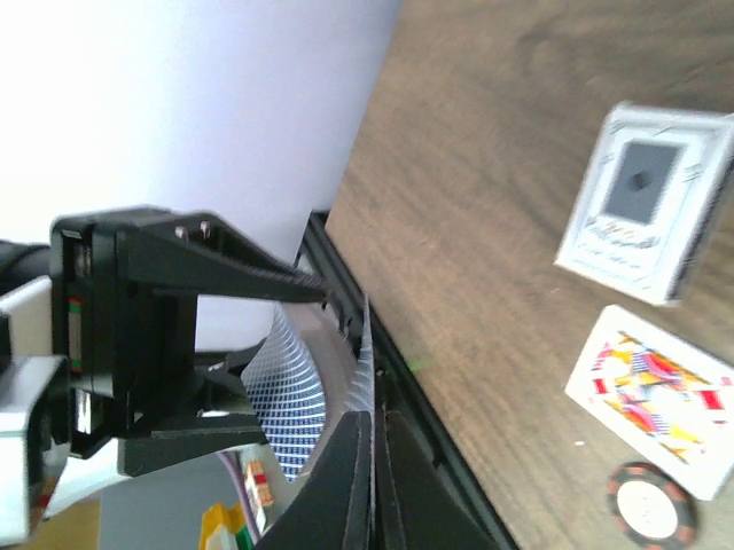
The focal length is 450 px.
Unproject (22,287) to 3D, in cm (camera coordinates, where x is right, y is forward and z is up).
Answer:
(-13.6, 17.6, -0.5)

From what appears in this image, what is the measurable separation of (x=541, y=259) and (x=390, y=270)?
0.186m

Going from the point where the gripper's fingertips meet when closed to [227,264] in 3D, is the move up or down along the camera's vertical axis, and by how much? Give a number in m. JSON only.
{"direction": "up", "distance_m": 0.039}

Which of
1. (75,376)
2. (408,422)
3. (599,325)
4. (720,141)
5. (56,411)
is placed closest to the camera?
(56,411)

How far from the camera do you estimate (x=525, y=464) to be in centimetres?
30.0

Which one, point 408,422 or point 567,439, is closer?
point 567,439

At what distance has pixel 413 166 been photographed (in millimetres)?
438

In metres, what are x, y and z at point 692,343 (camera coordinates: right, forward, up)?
(0.161, 0.218, -0.034)

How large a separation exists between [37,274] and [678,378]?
298mm

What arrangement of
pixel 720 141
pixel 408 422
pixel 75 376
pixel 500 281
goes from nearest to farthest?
pixel 75 376 < pixel 720 141 < pixel 500 281 < pixel 408 422

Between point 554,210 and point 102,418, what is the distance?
27.8 centimetres

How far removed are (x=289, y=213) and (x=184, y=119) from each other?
190mm

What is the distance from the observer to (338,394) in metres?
0.156

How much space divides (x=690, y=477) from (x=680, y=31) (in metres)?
0.227

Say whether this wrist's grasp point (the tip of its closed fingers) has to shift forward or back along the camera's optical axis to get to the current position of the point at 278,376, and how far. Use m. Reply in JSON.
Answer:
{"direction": "forward", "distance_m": 0.087}

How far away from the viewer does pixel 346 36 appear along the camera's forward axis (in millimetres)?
533

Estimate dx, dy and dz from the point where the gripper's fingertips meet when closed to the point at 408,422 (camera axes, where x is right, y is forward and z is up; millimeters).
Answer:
(38, 307, -98)

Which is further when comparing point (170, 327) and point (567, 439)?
point (567, 439)

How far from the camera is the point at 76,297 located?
6.60 inches

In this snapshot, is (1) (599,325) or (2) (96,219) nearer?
(2) (96,219)

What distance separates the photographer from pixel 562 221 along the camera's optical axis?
288 mm

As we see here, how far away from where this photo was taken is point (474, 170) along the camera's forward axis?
363mm

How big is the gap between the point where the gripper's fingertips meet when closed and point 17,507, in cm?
10.3

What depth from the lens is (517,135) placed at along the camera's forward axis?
325 millimetres

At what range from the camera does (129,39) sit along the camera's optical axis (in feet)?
1.496

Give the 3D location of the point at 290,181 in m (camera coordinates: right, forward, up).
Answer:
(-0.103, 0.621, 0.129)

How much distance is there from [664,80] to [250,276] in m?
0.240
